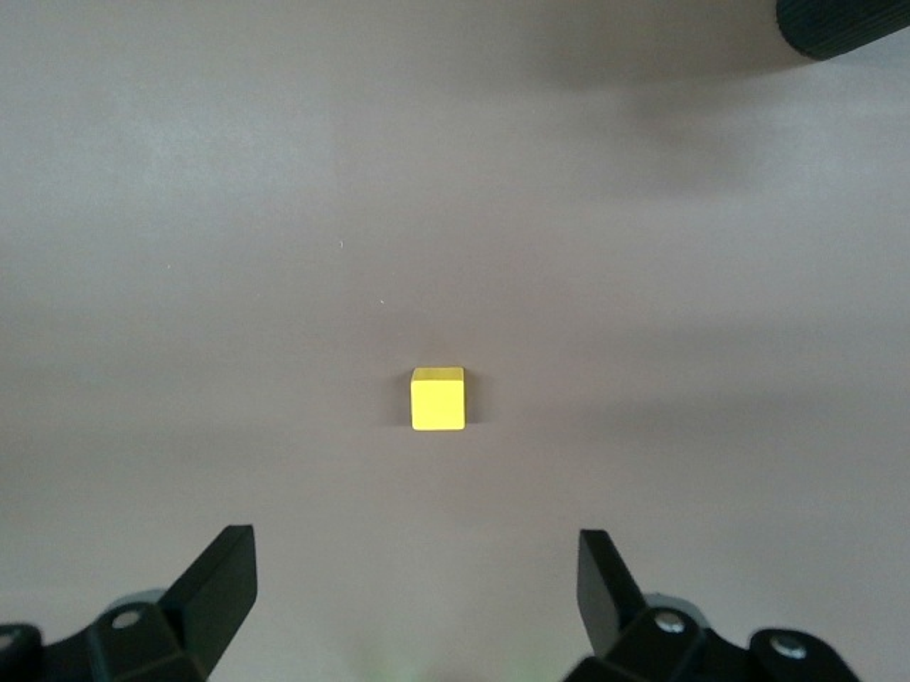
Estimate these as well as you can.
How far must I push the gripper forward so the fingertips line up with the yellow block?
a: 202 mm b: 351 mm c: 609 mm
b
